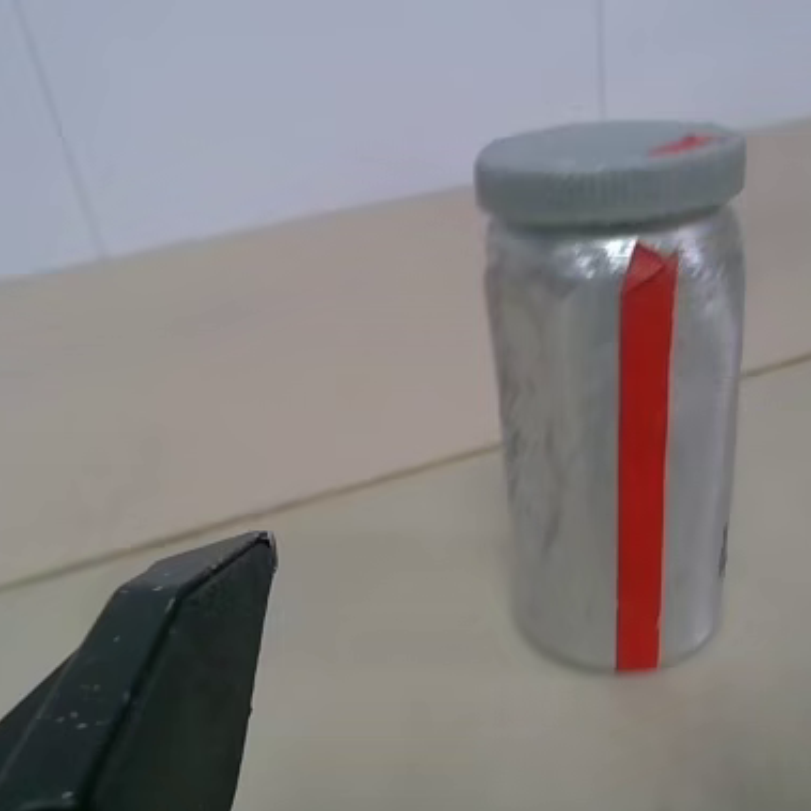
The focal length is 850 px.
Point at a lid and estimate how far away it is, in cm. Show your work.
Location: (608, 170)
Edges: (473, 175), (743, 175)
Apparent size = 743 - 473 = 270 px
Real size ~ 4.7 cm
Distance = focal length * real size / apparent size = 850 * 4.7 / 270 = 14.8 cm
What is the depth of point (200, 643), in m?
0.08
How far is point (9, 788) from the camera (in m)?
0.06
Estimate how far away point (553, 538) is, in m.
0.18
